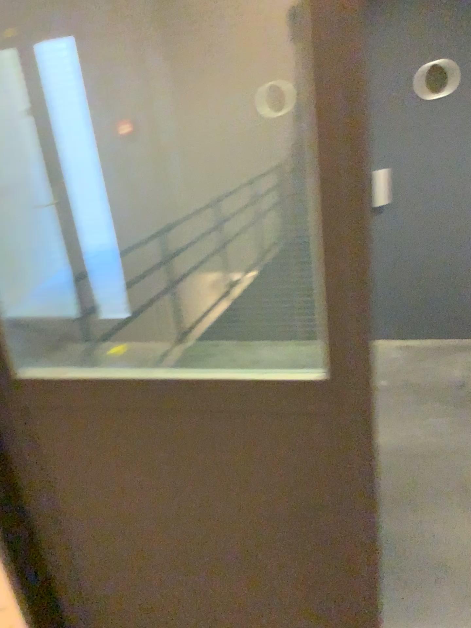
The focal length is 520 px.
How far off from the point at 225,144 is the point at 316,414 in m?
0.56

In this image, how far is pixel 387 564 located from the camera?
184cm

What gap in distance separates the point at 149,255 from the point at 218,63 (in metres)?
0.37

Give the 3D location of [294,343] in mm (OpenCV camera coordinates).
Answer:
(120, 72, 1044)

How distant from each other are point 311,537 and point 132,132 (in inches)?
37.6

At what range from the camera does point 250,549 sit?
1.26 metres

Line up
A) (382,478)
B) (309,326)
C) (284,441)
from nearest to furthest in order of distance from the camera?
(309,326) < (284,441) < (382,478)

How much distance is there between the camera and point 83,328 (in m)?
1.11

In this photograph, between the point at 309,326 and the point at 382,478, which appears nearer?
the point at 309,326

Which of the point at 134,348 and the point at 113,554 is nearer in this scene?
the point at 134,348

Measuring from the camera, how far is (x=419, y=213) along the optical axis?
3.12 m

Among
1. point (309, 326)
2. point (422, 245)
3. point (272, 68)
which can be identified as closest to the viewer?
point (272, 68)

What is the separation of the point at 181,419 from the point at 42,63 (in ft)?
2.44

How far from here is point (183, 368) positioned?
1112mm

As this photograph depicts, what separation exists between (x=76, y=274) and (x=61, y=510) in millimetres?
648

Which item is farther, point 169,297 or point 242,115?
point 169,297

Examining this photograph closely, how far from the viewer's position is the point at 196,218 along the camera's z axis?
981 mm

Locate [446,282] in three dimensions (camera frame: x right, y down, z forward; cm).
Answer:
(132, -16, 325)

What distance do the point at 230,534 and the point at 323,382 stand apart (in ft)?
1.58

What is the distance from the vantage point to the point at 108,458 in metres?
1.25

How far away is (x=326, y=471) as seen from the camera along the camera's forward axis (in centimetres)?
112

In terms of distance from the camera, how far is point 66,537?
4.44 ft

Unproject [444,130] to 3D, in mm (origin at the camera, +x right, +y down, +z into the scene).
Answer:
(1187, -1003, 2965)
